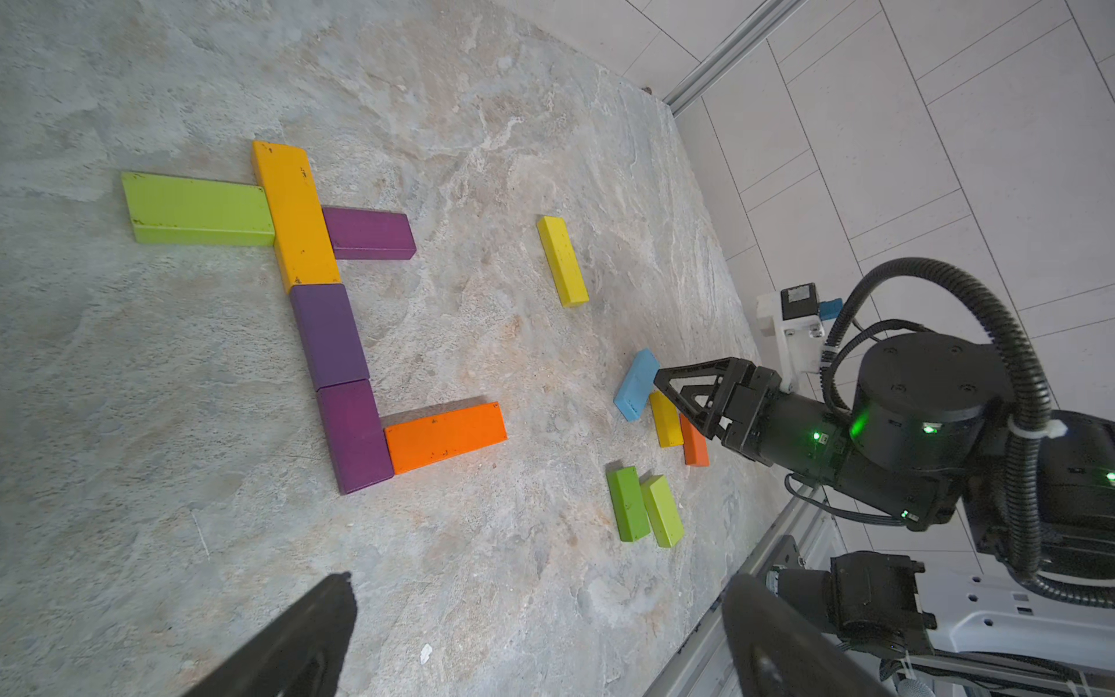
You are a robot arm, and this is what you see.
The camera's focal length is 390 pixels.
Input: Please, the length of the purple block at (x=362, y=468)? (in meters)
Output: 0.057 m
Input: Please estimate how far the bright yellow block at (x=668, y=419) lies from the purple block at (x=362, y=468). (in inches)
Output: 12.5 in
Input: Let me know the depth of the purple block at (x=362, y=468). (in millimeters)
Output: 222 mm
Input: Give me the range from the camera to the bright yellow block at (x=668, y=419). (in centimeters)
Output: 43.1 cm
